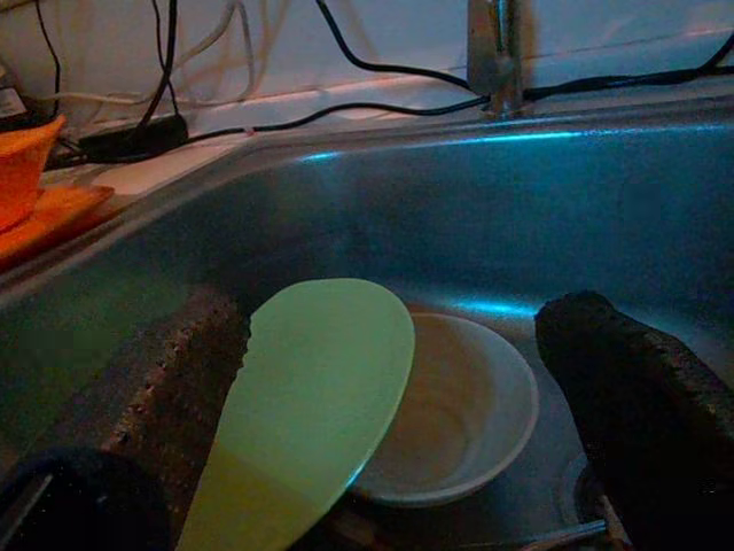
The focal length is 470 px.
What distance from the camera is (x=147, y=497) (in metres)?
0.06

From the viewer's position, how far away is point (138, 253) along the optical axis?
35.6cm

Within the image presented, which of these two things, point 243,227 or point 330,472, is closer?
point 330,472

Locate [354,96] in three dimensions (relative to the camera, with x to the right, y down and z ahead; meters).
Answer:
(-0.012, -0.190, 0.500)

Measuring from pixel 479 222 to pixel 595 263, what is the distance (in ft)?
0.33

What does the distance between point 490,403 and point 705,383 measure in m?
0.27

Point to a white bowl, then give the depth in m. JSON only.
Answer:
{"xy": [460, 414], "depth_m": 0.328}

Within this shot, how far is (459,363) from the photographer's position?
0.35 meters

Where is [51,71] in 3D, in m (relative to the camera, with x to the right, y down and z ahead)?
(-0.458, -0.290, 0.665)

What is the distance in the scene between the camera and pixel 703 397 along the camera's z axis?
2.42 inches

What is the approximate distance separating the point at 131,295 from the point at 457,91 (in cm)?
34.5

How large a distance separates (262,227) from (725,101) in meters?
0.38

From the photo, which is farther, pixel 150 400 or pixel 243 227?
pixel 243 227

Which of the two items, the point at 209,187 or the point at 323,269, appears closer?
the point at 209,187

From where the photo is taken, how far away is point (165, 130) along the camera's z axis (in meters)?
0.58

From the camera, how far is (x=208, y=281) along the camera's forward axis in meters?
0.41

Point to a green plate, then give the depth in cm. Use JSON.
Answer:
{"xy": [310, 402], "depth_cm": 28.0}

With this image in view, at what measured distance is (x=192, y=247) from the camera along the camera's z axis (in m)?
0.40

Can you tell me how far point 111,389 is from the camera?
63 millimetres
